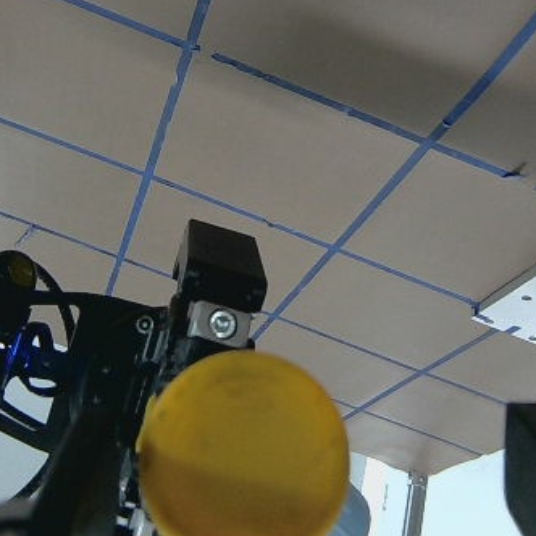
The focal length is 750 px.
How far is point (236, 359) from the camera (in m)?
0.17
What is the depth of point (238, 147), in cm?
78.9
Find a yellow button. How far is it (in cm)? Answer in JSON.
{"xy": [242, 449], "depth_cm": 15.5}
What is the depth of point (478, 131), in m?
0.68
